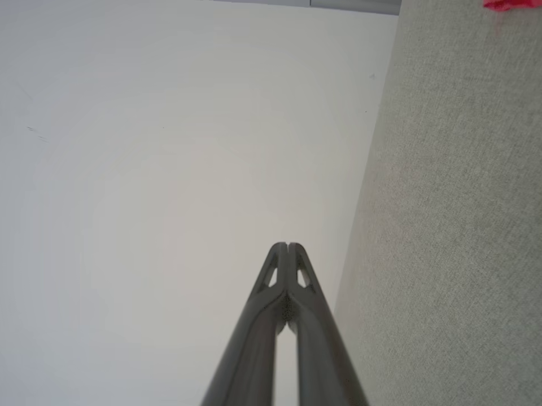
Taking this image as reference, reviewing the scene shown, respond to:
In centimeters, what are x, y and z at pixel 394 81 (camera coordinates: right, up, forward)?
(13.8, 13.7, 30.4)

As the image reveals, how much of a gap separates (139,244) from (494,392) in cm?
70.9

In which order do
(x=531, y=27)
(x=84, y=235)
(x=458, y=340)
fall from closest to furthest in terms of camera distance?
1. (x=531, y=27)
2. (x=458, y=340)
3. (x=84, y=235)

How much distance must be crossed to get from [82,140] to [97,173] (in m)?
0.074

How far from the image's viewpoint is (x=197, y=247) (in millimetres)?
698

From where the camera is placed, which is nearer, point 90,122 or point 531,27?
point 531,27

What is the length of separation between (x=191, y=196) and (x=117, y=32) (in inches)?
13.37

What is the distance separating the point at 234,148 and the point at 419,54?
0.416 metres

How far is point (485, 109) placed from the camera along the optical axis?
0.527 ft

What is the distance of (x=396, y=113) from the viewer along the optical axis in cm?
28.7

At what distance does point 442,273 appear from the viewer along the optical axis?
0.196 meters

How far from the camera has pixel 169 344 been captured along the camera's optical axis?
2.758 feet

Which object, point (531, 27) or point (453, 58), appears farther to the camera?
point (453, 58)

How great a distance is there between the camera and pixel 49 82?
0.545 meters

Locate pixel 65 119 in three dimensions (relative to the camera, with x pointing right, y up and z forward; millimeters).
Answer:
(-419, 170, 576)

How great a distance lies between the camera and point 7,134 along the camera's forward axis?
1.901 feet

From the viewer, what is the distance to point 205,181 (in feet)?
2.063

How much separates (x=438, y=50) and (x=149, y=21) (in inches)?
19.51

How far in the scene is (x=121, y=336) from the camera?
0.816 meters

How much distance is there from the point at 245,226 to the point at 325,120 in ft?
0.978

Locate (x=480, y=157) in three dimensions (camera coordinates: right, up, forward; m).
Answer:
(0.129, 0.028, 0.163)

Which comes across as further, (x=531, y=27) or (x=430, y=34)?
(x=430, y=34)

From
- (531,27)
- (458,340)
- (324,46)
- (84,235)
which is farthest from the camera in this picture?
(84,235)
